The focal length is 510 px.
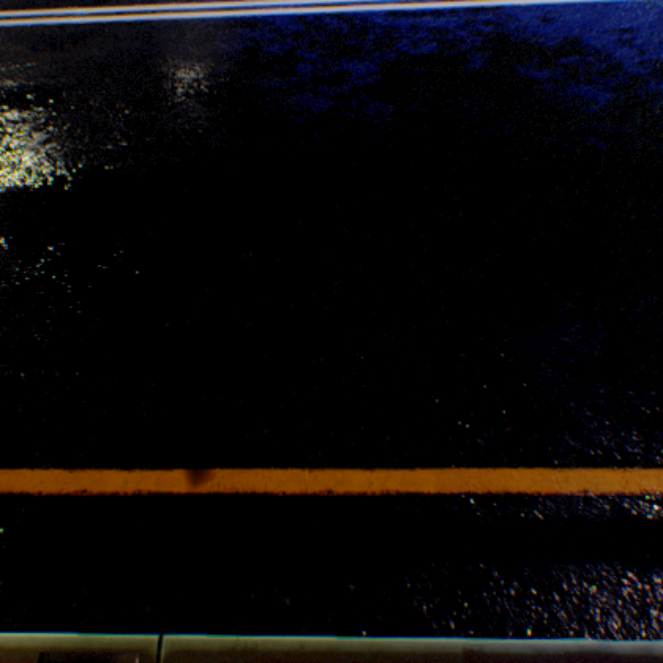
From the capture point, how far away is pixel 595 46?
565 centimetres

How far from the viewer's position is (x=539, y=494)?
10.1 ft

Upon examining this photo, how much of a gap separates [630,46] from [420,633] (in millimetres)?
6155

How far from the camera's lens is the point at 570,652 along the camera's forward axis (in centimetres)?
266

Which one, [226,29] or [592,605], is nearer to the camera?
[592,605]

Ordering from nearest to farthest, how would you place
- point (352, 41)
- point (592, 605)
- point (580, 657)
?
point (580, 657) < point (592, 605) < point (352, 41)

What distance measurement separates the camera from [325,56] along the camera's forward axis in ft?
17.7

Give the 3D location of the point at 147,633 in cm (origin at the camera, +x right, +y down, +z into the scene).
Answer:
(-91, 143, 252)

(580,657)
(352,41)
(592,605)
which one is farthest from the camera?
(352,41)

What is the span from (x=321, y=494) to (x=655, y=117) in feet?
15.5

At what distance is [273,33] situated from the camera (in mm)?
5628

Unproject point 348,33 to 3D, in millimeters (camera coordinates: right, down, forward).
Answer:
(172, -3540, 5668)

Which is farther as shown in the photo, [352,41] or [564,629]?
[352,41]

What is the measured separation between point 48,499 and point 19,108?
163 inches

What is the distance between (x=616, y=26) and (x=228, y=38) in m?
4.50

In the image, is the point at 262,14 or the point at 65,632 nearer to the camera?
the point at 65,632

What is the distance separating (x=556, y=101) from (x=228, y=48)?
3568mm

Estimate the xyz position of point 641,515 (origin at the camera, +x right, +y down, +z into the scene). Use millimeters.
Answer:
(1612, 945, 3078)

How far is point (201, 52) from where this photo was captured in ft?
17.6

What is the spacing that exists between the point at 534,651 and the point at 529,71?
512cm

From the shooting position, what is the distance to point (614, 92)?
5.19 metres

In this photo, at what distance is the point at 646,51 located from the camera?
562 centimetres

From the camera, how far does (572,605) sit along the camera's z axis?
2.83 metres
